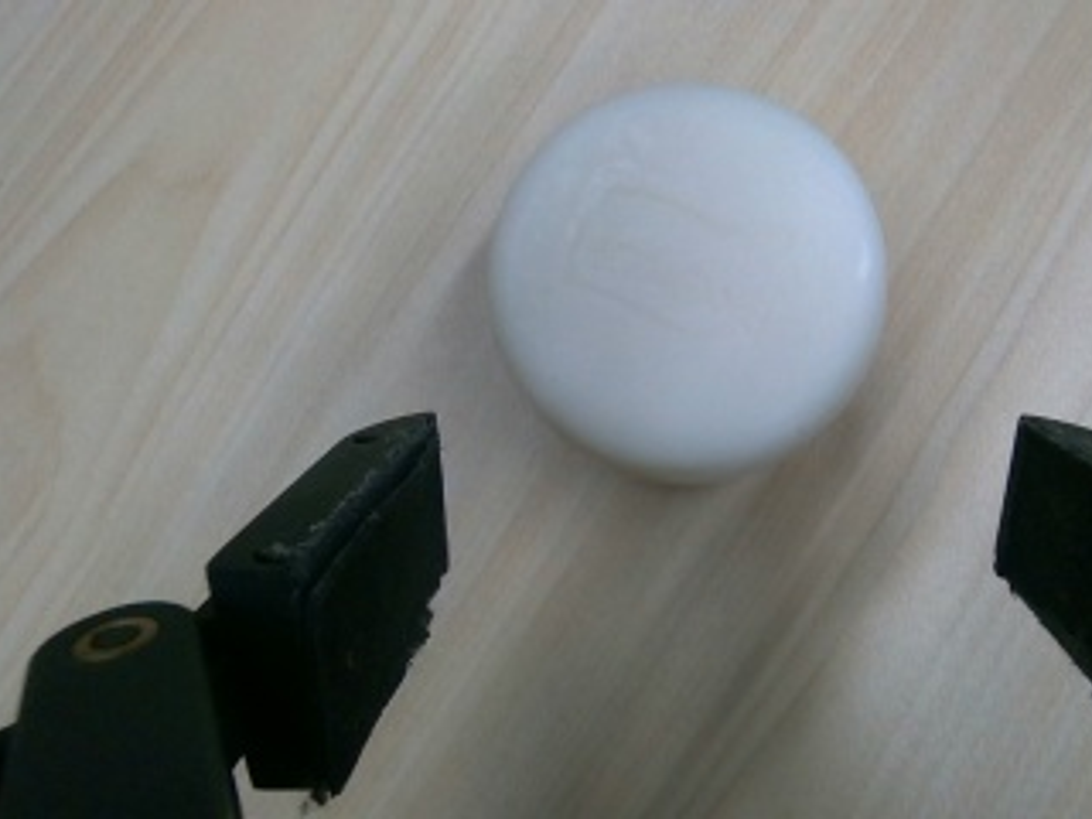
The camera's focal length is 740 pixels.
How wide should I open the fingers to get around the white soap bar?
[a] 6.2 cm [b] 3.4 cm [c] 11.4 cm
[a] 6.2 cm

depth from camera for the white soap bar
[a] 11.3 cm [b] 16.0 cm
[a] 11.3 cm

